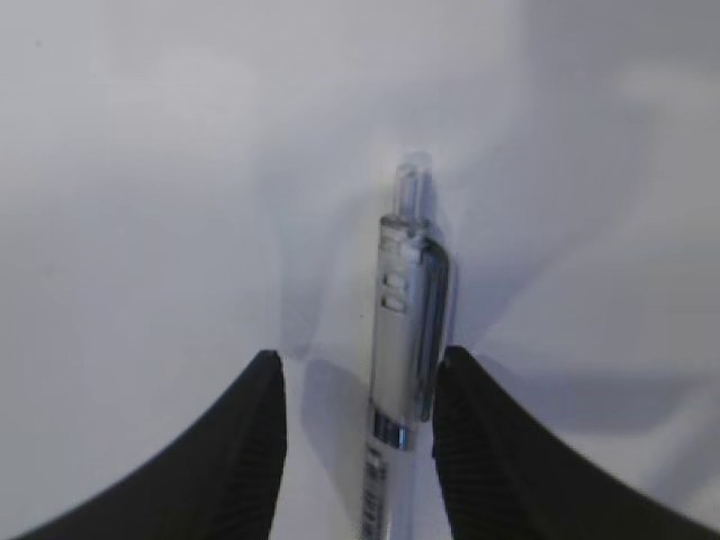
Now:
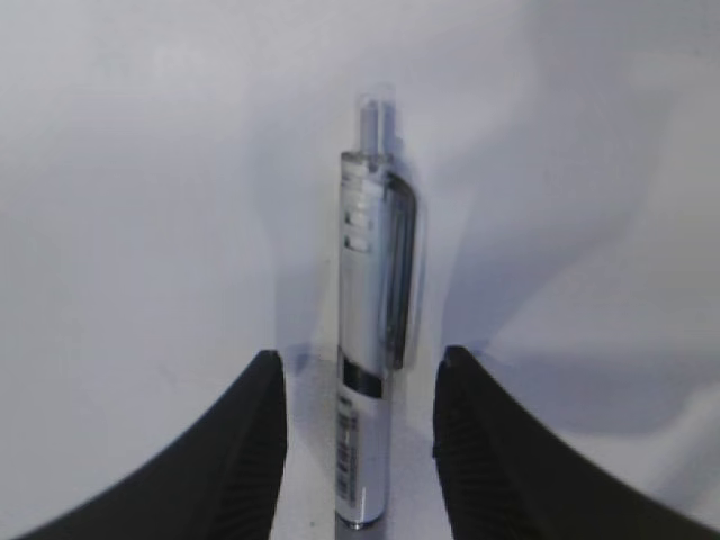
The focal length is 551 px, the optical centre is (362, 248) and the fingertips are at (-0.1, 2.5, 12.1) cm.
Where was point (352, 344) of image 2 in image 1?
[383, 397]
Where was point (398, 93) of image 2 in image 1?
[434, 160]
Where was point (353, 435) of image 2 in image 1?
[381, 486]
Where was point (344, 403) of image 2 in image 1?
[374, 454]
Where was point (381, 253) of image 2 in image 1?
[415, 313]
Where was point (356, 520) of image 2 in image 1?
out of view
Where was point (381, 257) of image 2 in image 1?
[415, 316]
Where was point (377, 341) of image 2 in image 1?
[407, 394]
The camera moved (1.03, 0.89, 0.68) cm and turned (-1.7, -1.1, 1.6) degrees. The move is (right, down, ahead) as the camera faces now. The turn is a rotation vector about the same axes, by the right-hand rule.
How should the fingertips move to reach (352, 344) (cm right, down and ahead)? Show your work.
Match in image 1: (383, 397)
Lens distortion: small
With the camera's turn undone = (383, 397) rotated by (1.7, 1.1, -1.6) degrees = (397, 379)
Disparity in x = 397 - 352 = 45 px
Pixels from centre = 397 - 362 = 35 px
Depth = (focal length × move right - pixels from centre × move ahead) / disparity = (551 × 1.03 - 35 × 0.68) / 45 = (567.53 - 23.8) / 45 = 543.73 / 45 = 12.1 cm
Right of the camera = (x - centre x) × depth / focal length = (352 - 362) × 12.1 / 551 = -0.2 cm
Down from the camera = (y - centre y) × depth / focal length = (344 - 248) × 12.1 / 551 = 2.1 cm
Offset = (right, down, depth) - fingertips = (-0.2, 2.1, 12.1) - (-0.1, 2.5, 12.1) = (-0.1, -0.4, 0.0) cm
Would the fingertips close on that exact spot? yes
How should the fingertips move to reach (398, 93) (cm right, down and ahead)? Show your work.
Match in image 1: (434, 160)
Lens distortion: small
With the camera's turn undone = (434, 160) rotated by (1.7, 1.1, -1.6) degrees = (442, 141)
Disparity in y = 141 - 93 = 48 px
Pixels from centre = 141 - 248 = -107 px
Depth = (focal length × move down - pixels from centre × move ahead) / disparity = (551 × 0.89 - (-107) × 0.68) / 48 = (490.39 - (-72.76)) / 48 = 563.15 / 48 = 11.7 cm
Right of the camera = (x - centre x) × depth / focal length = (398 - 362) × 11.7 / 551 = 0.8 cm
Down from the camera = (y - centre y) × depth / focal length = (93 - 248) × 11.7 / 551 = -3.3 cm
Offset = (right, down, depth) - fingertips = (0.8, -3.3, 11.7) - (-0.1, 2.5, 12.1) = (0.9, -5.8, -0.4) cm
Would the fingertips close on that exact spot? no
